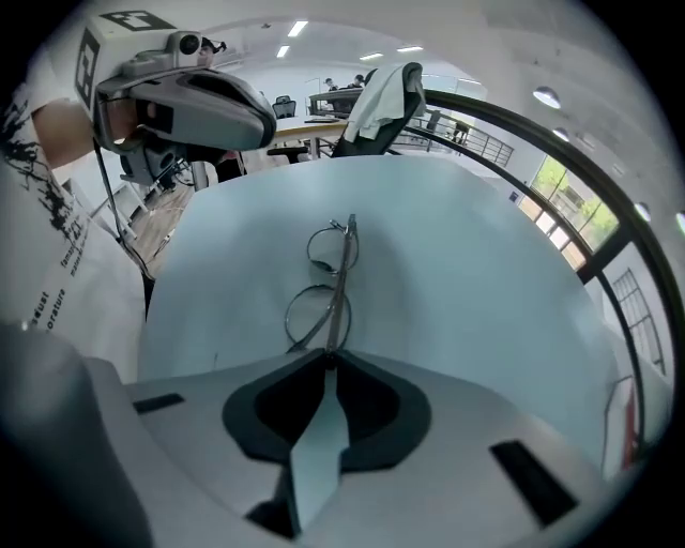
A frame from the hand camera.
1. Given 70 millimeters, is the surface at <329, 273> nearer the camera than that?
No
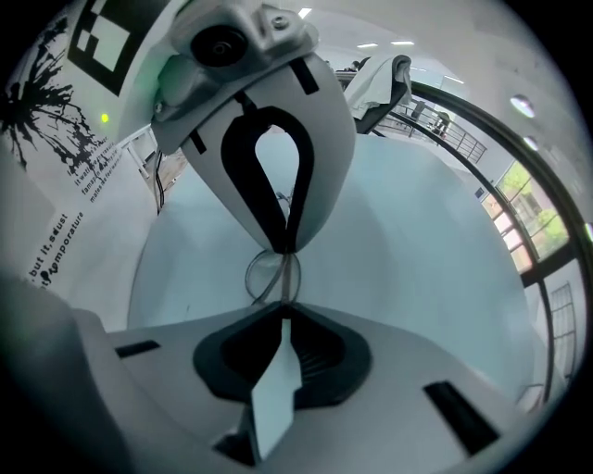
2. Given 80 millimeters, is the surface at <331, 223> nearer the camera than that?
No
